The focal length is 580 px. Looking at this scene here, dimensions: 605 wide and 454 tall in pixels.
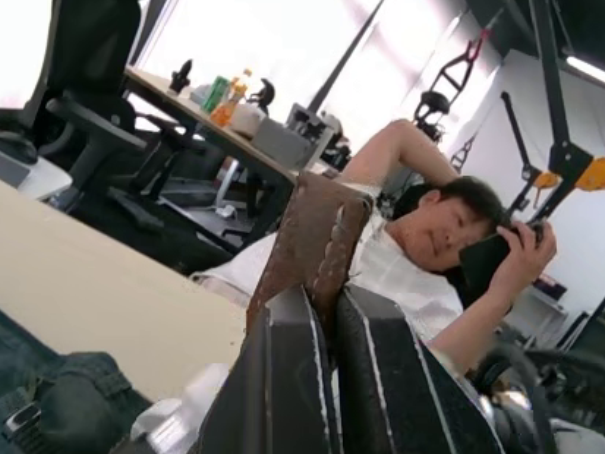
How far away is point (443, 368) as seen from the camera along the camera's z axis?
73 mm

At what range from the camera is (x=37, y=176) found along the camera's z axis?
1.12m

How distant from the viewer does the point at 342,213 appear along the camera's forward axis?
0.327ft

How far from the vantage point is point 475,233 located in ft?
4.46

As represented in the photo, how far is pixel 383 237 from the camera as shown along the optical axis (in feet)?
4.57

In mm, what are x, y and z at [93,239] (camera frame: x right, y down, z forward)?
(-217, 13, 589)

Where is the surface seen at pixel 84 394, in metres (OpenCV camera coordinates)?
(-0.121, 0.093, 0.308)

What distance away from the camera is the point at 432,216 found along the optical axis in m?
1.41

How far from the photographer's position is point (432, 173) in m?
1.51

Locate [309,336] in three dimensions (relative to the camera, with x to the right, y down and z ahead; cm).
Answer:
(0.1, 1.5, 7.7)

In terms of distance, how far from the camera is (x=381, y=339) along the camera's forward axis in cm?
7.6

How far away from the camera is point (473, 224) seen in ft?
4.48

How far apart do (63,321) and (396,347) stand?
398mm
